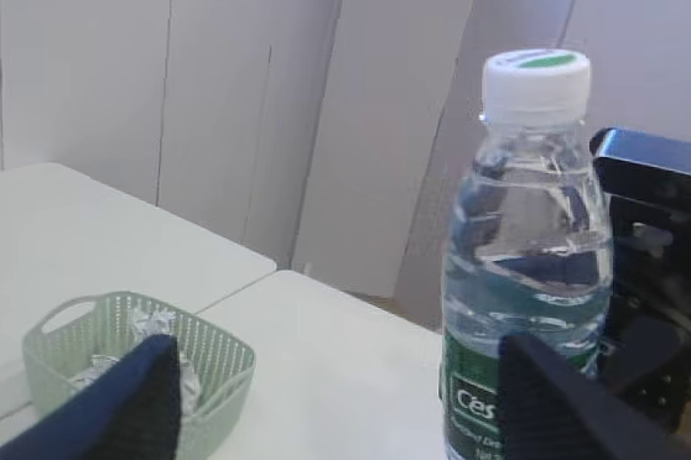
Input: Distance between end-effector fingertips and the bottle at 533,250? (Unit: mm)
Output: 101 mm
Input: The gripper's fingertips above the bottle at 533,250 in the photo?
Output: no
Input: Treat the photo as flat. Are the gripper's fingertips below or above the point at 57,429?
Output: above
